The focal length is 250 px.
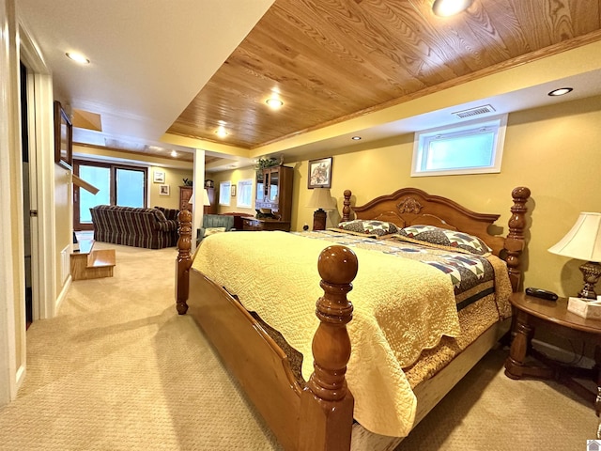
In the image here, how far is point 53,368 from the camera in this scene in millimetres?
1528

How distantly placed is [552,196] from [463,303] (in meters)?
1.47

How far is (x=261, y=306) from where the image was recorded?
1.26 meters

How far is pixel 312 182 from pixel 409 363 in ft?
12.2

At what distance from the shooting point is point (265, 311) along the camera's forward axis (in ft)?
4.01

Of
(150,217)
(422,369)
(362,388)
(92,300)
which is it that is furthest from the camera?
(150,217)

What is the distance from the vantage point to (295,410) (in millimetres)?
928

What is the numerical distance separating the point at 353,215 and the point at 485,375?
92.1 inches

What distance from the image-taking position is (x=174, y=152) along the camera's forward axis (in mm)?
6156

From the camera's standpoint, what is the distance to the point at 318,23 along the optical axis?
162cm

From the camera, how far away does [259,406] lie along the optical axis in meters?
1.17

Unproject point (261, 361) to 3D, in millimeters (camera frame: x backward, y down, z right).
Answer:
(-1163, 623, -179)

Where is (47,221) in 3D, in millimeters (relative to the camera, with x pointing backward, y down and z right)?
(-2064, -34, -2061)

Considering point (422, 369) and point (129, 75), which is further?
point (129, 75)

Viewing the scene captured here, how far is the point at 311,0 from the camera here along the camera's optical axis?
1.45 m

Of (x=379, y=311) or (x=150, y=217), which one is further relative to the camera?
(x=150, y=217)

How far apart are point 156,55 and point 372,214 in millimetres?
2722

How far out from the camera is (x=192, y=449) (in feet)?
3.59

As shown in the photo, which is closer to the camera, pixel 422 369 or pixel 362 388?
pixel 362 388

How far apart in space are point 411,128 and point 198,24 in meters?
2.30

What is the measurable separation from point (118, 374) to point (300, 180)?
3.86 metres

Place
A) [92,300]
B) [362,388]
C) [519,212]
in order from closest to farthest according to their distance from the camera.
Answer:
[362,388], [519,212], [92,300]

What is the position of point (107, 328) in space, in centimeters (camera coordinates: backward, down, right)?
(-204, 83, -155)
